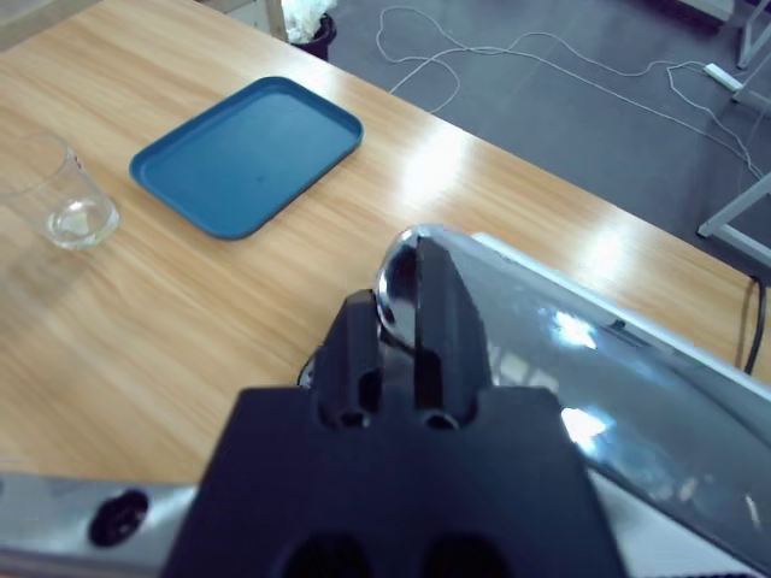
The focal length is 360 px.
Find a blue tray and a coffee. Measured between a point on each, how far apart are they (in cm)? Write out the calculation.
Blue tray: pixel (247, 155), depth ≈ 41.1 cm
Coffee: pixel (76, 222), depth ≈ 31.7 cm
Gap in the image plane ≈ 15.2 cm
Depth gap = 41.1 - 31.7 = 9.4 cm
Distance = √(gap in the image plane² + depth gap²) = √(15.2² + 9.4²) = 17.9 cm
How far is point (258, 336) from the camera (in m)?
0.322
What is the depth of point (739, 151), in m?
1.767
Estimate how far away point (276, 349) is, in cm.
31.8
